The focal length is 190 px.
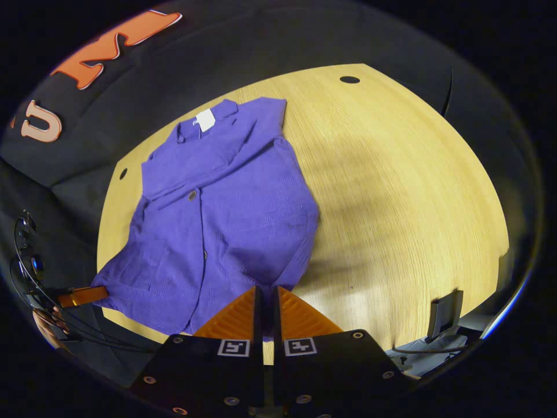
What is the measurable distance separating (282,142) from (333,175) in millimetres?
115

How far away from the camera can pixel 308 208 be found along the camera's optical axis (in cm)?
26.7

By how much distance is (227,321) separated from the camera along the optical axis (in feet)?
0.29

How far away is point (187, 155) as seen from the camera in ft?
1.26

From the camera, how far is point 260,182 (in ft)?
1.01

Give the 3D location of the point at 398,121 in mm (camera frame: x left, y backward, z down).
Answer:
(-254, -287, -204)

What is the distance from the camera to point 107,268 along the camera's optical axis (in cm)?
28.5

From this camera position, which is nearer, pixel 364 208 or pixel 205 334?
pixel 205 334

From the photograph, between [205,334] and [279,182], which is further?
[279,182]

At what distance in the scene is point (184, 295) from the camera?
0.823ft

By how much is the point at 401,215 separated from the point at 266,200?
0.21 m

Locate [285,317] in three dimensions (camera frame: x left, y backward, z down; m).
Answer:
(-0.006, -0.094, 0.073)

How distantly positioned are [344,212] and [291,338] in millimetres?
214

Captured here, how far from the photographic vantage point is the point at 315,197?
10.87 inches

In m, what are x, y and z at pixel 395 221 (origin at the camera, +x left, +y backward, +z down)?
(-0.168, -0.229, 0.019)

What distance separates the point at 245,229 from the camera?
27.7cm

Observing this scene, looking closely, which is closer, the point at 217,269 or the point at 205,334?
the point at 205,334

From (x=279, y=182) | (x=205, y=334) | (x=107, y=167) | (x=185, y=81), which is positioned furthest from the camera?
(x=107, y=167)

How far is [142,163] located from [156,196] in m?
0.21

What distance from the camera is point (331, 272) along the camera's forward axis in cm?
23.1

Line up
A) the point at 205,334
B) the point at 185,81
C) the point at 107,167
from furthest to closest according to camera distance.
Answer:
the point at 107,167 → the point at 185,81 → the point at 205,334

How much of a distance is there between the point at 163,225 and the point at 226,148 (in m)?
0.22

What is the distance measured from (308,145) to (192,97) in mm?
478
